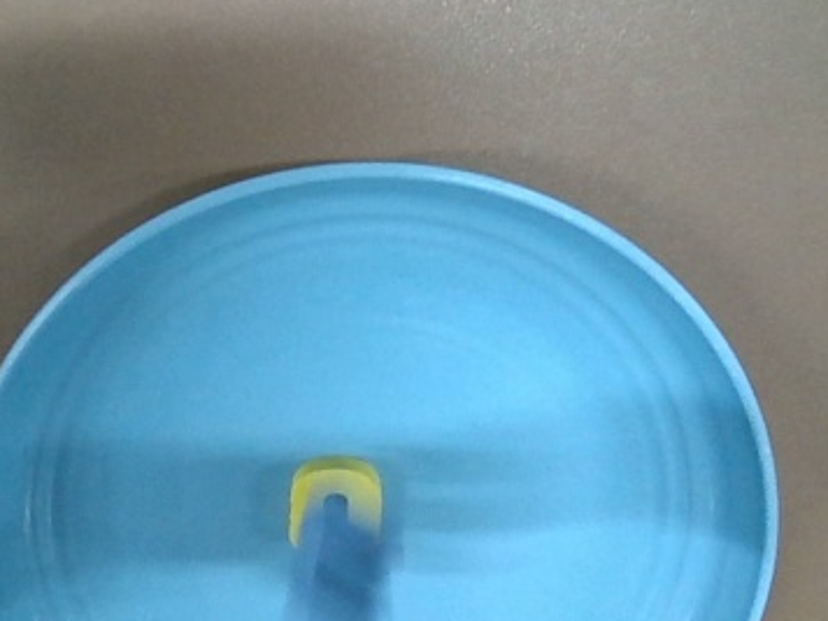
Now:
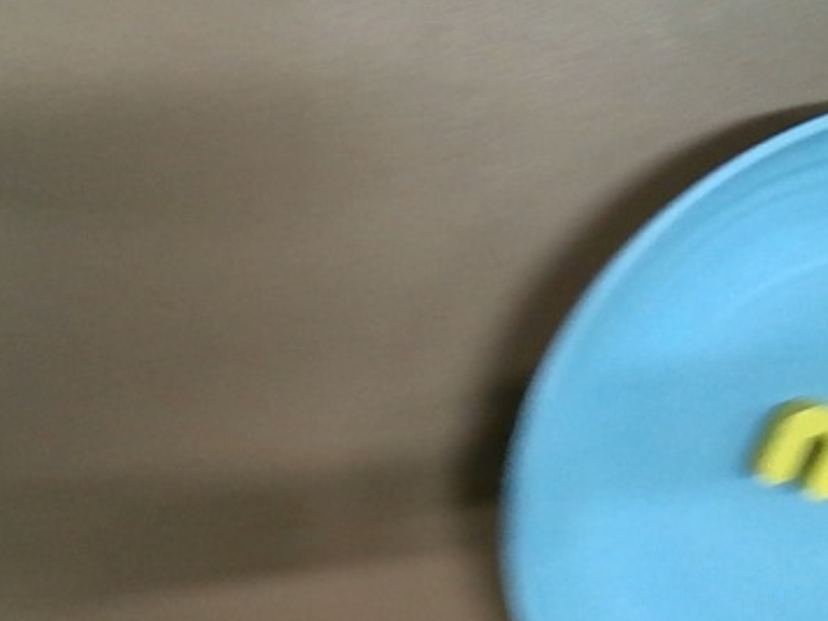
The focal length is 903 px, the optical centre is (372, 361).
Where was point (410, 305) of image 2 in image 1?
out of view
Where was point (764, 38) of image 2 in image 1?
[237, 93]
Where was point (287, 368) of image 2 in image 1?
out of view
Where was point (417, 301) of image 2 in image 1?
out of view
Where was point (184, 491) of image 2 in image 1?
out of view
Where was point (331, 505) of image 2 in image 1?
out of view
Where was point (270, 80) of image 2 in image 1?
out of view
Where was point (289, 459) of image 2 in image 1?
out of view
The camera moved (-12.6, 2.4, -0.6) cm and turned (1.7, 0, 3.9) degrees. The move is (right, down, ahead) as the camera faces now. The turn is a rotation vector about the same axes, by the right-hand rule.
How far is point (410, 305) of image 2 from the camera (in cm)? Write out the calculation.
In image 1: out of view, so can't triangulate
Estimated depth ≈ 22.4 cm
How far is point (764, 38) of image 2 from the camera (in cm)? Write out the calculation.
In image 1: (237, 93)
Lens distortion: small
Without the rotation = (237, 93) rotated by (-1.7, 0, -3.9) degrees = (221, 132)
Disparity in x = 221 − 764 = -543 px
Pixels from centre = 221 − 372 = -151 px
Depth = (focal length × move right − pixels from centre × move ahead) ÷ disparity = (903 × (-12.6) − (-151) × (-0.6)) ÷ (-543) = (-11377.8 − 90.6) ÷ (-543) = -11468.4 ÷ (-543) = 21.1 cm
